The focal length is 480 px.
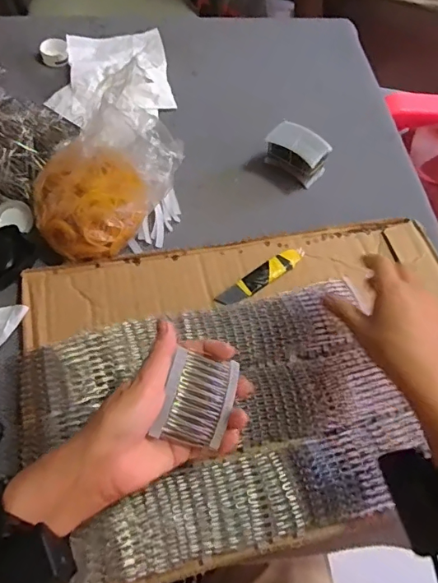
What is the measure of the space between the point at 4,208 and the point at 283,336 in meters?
0.330

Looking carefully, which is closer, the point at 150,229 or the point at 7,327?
the point at 7,327

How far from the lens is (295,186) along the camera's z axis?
0.581 m

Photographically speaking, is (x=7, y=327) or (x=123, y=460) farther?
(x=7, y=327)

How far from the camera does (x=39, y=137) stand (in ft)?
1.761

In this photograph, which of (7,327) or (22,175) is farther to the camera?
(22,175)

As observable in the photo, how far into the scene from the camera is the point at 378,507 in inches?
15.96

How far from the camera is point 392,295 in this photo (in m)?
0.384

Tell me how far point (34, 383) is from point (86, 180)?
21.2cm

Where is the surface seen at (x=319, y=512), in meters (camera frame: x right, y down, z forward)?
(0.080, 0.176, 0.397)

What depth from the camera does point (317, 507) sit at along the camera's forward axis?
0.398m

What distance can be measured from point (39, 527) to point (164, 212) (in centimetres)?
34.3

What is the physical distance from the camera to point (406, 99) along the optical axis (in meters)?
0.893

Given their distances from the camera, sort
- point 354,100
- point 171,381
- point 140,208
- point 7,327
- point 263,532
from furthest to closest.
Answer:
point 354,100
point 140,208
point 7,327
point 263,532
point 171,381

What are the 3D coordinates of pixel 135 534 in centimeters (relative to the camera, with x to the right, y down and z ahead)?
(-6.4, 18.4, 37.7)

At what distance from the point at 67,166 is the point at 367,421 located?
38.4cm

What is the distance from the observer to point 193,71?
685mm

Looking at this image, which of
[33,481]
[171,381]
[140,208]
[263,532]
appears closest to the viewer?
[33,481]

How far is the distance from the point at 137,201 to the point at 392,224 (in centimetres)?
29.5

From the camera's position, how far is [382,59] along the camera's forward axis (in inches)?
48.83

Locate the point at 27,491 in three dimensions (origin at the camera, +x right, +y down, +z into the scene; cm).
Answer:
(-12.1, 12.5, 30.9)

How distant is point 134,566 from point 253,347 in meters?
0.199

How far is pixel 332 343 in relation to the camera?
0.476m
